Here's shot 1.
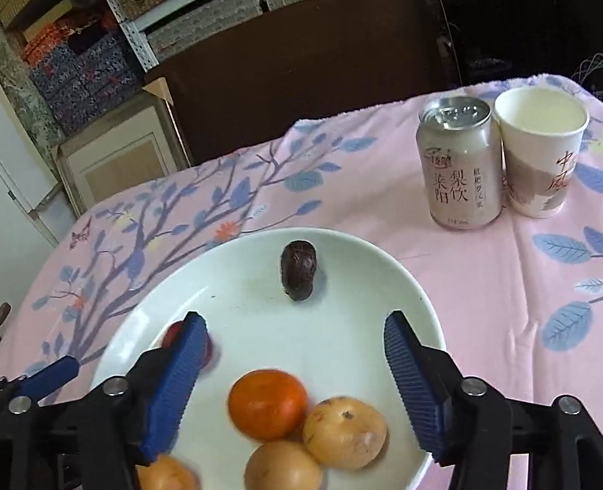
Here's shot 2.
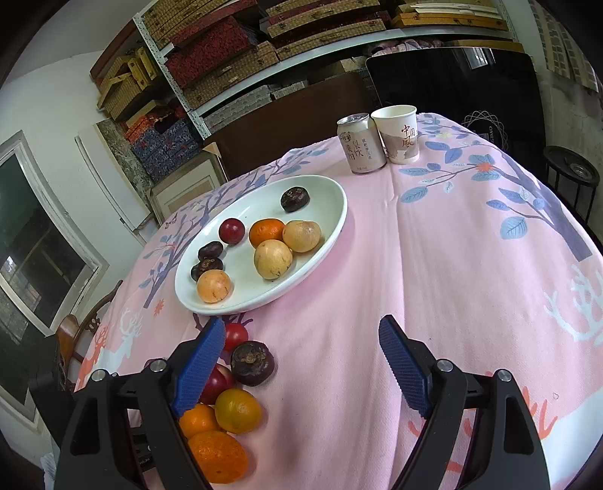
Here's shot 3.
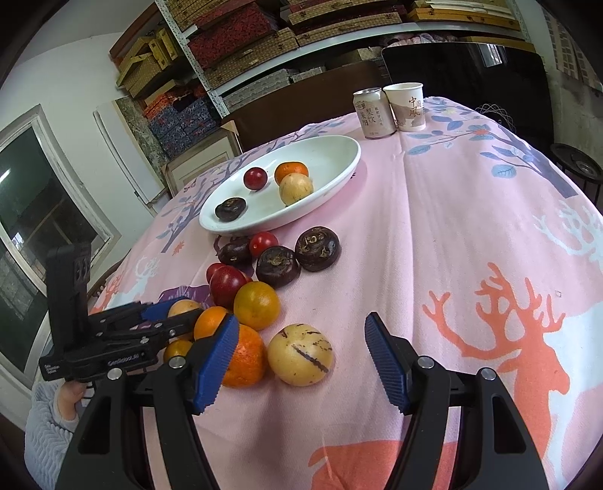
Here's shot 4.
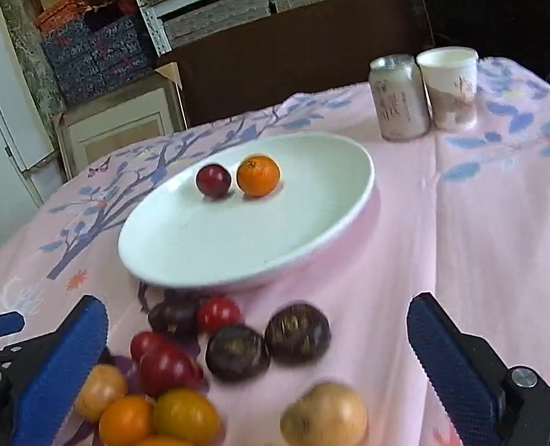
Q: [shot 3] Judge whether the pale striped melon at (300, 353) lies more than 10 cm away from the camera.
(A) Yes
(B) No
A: (A)
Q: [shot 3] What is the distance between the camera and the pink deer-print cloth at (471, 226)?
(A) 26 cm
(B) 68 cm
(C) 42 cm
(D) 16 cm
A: (D)
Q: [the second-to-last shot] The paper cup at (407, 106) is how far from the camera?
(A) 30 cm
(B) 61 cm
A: (A)
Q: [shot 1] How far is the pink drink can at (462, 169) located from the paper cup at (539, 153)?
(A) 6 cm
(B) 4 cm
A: (A)
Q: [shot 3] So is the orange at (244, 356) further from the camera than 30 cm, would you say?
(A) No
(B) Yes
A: (A)
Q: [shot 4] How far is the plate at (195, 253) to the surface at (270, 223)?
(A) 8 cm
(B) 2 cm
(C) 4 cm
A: (A)
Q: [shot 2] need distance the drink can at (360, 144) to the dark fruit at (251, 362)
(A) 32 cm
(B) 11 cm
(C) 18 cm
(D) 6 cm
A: (A)
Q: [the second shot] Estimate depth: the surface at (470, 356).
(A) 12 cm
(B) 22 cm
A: (A)
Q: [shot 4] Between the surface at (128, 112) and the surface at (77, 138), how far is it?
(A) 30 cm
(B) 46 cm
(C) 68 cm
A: (A)
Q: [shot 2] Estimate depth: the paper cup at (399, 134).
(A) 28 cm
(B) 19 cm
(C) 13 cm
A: (A)
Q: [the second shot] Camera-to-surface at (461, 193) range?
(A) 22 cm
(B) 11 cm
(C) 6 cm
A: (A)
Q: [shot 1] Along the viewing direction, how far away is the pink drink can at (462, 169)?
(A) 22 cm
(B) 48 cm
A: (A)
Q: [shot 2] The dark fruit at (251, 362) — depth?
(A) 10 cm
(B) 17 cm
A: (B)
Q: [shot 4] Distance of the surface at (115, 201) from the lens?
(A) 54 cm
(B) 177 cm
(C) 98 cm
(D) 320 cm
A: (A)
